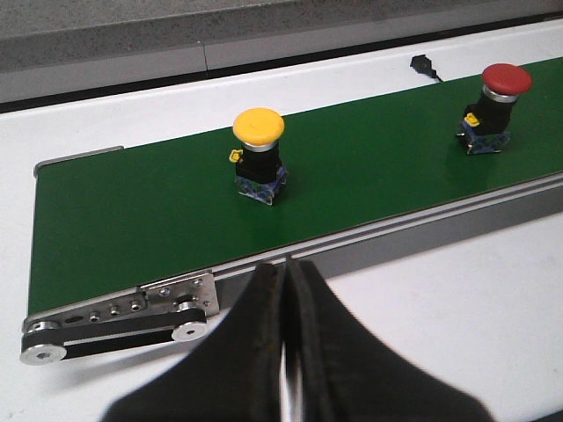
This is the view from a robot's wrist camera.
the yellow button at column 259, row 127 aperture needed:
1.4 inches
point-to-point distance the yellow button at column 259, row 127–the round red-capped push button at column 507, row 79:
8.1 inches
